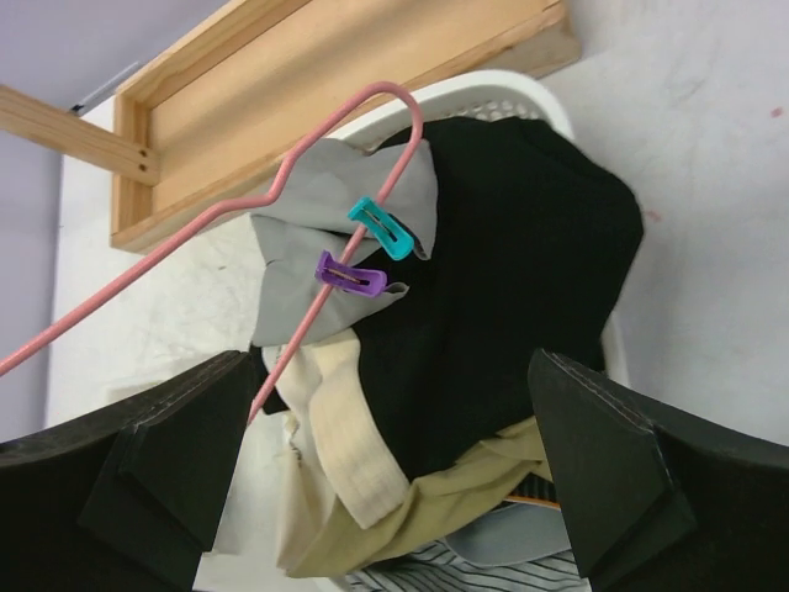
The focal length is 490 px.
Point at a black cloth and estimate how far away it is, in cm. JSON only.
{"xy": [538, 233], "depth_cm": 24.4}
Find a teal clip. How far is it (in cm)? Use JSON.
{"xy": [396, 239], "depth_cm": 21.5}
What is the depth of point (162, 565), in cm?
9.4
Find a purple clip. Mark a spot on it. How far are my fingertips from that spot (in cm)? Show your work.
Where the fingertips would meet: pixel (382, 355), depth ≈ 14.9 cm
Purple clip: pixel (365, 283), depth ≈ 20.9 cm
Ahead = object depth - fingertip depth = 20.9 - 14.9 = 6.0 cm
Right of the fingertips ≈ -0.8 cm
Down from the fingertips ≈ -2.4 cm
Total distance = √(ahead² + right² + down²) = √(6.0² + (-0.8)² + (-2.4)²) = 6.5 cm
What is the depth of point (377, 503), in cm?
26.0
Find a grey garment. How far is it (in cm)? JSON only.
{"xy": [308, 222], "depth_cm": 32.0}
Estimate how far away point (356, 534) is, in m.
0.27
